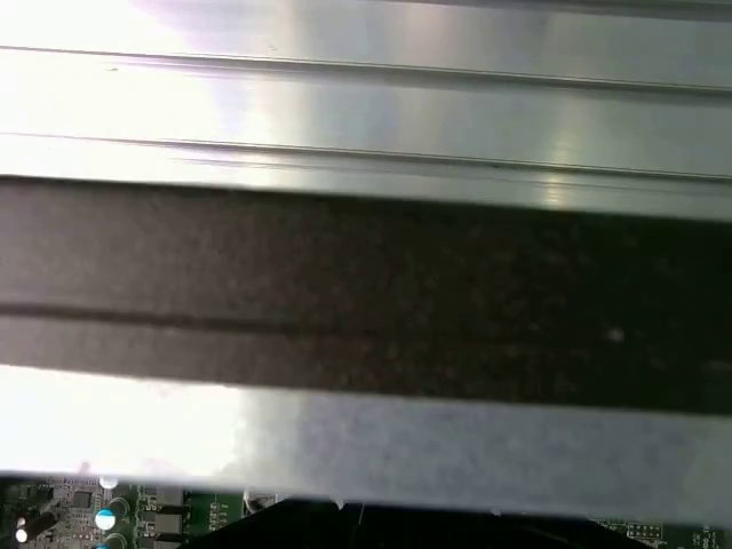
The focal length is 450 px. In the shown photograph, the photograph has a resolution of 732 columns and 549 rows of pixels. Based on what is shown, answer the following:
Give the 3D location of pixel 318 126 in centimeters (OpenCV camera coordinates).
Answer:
(-2.0, -7.1, 20.5)

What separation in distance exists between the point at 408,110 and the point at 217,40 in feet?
0.30

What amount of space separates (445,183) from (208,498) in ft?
0.54

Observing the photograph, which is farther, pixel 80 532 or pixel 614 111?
pixel 614 111

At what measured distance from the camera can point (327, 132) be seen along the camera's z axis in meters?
0.20

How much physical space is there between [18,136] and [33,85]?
0.03 m

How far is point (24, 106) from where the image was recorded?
0.21 metres

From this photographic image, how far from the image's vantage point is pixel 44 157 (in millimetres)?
208

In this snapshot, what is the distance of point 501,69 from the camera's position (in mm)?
201

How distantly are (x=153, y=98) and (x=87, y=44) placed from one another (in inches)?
1.52

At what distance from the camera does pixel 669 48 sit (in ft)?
0.65

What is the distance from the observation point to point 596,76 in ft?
0.66

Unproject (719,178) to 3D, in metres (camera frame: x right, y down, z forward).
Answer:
(0.159, -0.046, 0.200)

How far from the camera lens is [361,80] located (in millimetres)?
203

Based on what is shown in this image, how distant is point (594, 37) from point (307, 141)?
0.14 m

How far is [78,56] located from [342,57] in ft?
0.40

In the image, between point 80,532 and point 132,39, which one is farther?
point 132,39

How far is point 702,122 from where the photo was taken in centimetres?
20.0

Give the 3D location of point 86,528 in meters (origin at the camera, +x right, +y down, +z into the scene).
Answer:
(-0.108, 0.096, 0.175)

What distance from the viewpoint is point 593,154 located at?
203 mm

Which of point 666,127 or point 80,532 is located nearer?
point 80,532
